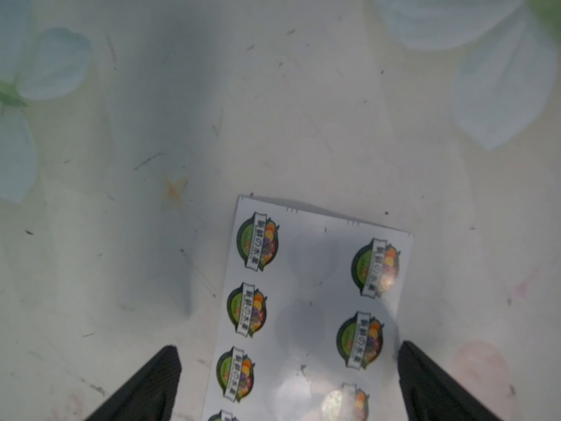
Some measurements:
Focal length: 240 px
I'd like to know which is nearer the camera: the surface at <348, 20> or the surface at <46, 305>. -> the surface at <348, 20>
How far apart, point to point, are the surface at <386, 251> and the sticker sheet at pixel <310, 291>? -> 0.036 m
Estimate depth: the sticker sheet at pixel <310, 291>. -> 0.104 m
